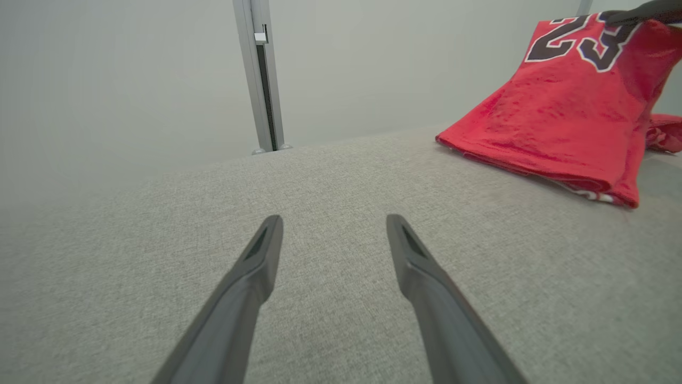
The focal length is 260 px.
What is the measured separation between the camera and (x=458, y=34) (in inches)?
26.99

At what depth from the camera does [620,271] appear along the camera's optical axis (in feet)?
0.52

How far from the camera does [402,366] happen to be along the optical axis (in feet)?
0.38

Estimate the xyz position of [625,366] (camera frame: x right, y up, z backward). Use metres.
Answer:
(0.138, -0.079, -0.116)

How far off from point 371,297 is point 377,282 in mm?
11

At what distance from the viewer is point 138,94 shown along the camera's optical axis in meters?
0.50

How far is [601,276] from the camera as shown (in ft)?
0.51

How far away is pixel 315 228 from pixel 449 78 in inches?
29.71

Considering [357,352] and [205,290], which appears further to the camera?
[205,290]

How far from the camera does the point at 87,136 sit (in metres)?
0.49

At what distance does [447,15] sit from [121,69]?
0.74m

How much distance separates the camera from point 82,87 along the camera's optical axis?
1.484ft

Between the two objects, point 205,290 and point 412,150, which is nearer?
point 205,290

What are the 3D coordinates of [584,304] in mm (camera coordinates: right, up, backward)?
(137, -57, -141)

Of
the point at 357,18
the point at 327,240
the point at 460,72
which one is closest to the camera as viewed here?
the point at 327,240

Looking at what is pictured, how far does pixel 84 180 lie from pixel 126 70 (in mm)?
251

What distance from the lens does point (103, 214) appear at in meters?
0.22
